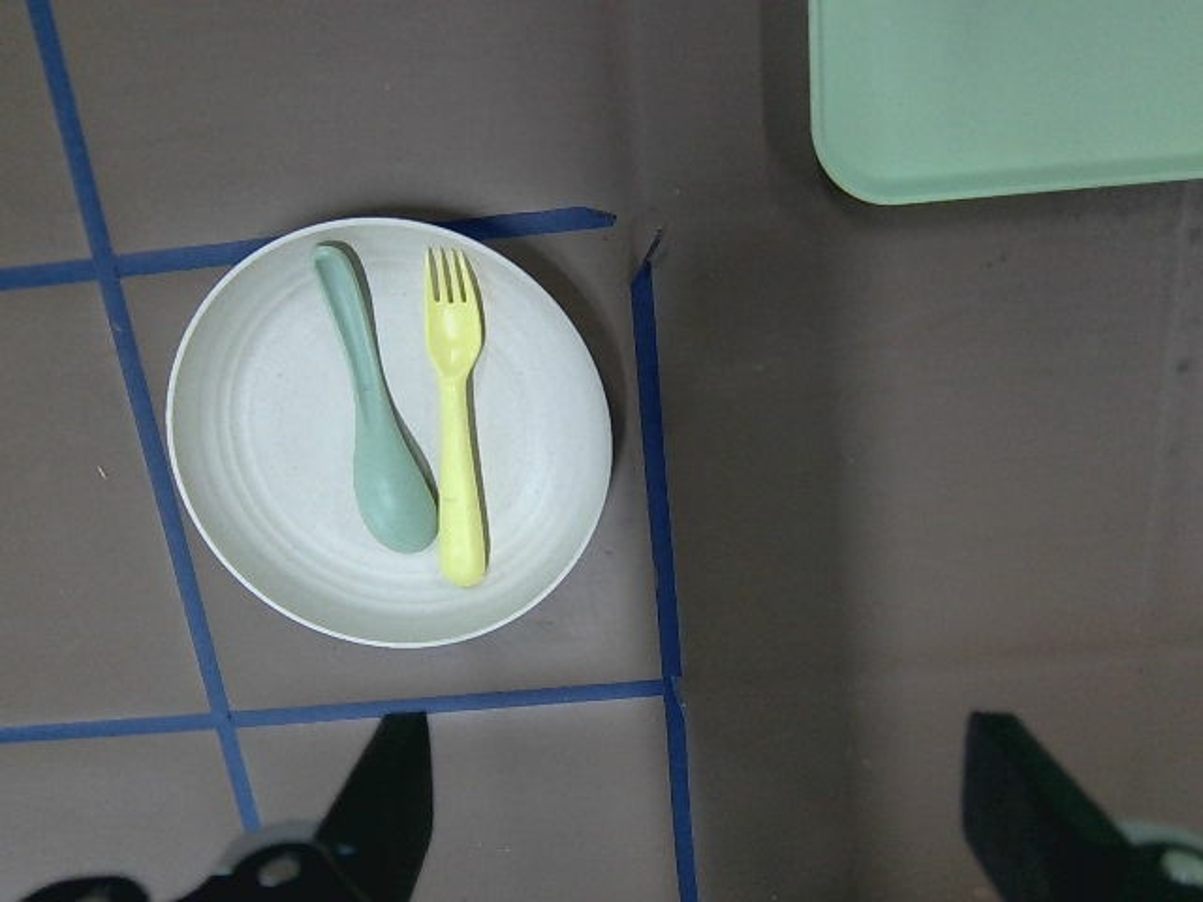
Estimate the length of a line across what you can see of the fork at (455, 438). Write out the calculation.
Actual span ≈ 15.9 cm
Edge pixels: (452, 250), (458, 583)
Apparent span = √((458 - 452)² + (583 - 250)²) = 333 px
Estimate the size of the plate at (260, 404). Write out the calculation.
Actual span ≈ 20.0 cm
Edge pixels: (168, 432), (609, 432)
Apparent span = 609 - 168 = 441 px
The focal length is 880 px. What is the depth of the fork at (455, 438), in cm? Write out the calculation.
Distance = focal length × actual span / apparent span = 880 × 15.9 / 333 = 42.0 cm
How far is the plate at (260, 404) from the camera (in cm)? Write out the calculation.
Distance = focal length × actual span / apparent span = 880 × 20.0 / 441 = 39.9 cm
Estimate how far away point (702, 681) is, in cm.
46.1
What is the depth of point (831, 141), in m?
0.38
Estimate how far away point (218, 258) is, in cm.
40.0
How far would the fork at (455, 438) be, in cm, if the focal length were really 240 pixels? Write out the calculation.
Distance = focal length × actual span / apparent span = 240 × 15.9 / 333 = 11.5 cm
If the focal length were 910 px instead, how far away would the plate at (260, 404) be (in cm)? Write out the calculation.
Distance = focal length × actual span / apparent span = 910 × 20.0 / 441 = 41.3 cm
